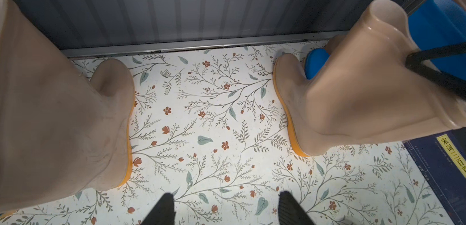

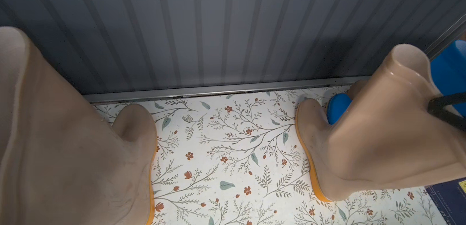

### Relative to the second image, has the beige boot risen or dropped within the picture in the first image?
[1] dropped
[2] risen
2

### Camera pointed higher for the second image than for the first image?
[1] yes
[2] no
1

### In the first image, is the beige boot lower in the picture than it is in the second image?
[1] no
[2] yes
1

